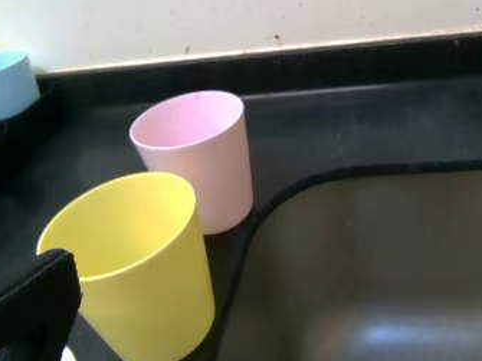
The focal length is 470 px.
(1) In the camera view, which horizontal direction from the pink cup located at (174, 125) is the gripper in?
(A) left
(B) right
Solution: B
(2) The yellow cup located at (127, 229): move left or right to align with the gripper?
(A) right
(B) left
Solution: A
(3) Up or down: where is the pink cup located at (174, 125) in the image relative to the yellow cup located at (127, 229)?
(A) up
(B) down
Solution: A
